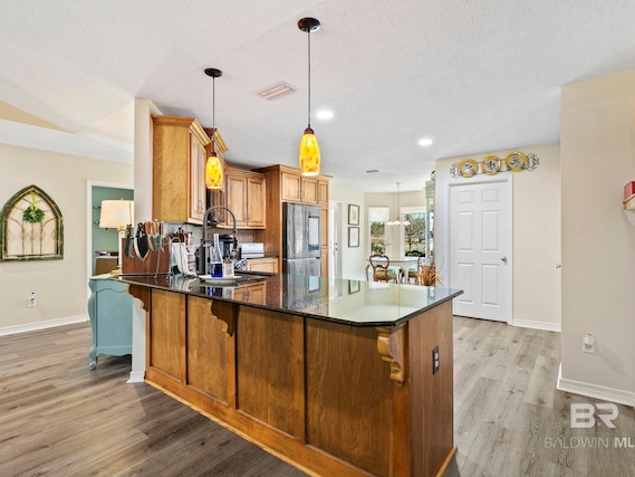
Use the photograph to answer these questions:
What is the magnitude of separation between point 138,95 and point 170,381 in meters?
2.29

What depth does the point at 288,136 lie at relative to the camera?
4082 mm

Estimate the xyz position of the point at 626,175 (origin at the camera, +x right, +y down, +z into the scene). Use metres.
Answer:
(2.19, -0.44, 2.45)

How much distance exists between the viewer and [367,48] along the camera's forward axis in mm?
2222

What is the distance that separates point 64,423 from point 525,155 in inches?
209

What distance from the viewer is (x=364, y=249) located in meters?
8.84

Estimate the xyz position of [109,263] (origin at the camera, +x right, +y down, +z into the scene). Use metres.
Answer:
(-3.13, 0.37, 5.40)

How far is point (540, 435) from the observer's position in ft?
6.77

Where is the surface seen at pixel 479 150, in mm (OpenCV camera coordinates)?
(2147, -1169, 4635)

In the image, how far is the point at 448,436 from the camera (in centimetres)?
185

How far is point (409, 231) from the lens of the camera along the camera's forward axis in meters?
8.67

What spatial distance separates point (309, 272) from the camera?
5.99 m

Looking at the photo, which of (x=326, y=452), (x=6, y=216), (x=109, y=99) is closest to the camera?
(x=326, y=452)

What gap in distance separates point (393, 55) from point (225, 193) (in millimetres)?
3327

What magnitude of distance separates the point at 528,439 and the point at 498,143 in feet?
11.3

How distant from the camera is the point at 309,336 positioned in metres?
1.76

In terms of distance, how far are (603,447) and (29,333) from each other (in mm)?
5671

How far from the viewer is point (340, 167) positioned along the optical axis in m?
5.72

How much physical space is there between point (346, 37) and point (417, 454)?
2219 millimetres

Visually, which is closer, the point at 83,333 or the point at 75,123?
the point at 75,123

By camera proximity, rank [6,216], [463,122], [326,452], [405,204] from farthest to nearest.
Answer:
[405,204], [6,216], [463,122], [326,452]

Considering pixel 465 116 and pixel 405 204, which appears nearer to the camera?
pixel 465 116

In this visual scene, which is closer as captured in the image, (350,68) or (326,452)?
(326,452)
